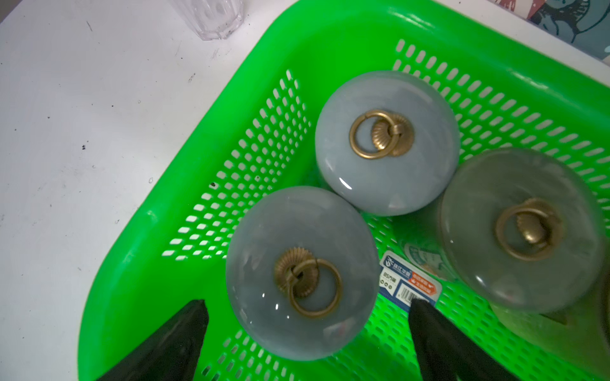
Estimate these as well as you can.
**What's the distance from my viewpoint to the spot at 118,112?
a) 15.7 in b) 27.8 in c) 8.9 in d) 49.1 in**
c

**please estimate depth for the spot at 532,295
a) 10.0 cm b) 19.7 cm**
a

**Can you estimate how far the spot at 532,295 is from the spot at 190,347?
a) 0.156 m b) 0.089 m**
a

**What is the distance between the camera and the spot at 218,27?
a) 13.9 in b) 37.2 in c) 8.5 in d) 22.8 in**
c

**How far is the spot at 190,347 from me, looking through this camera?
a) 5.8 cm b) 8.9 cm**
b

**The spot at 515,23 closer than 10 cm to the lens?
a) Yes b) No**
b

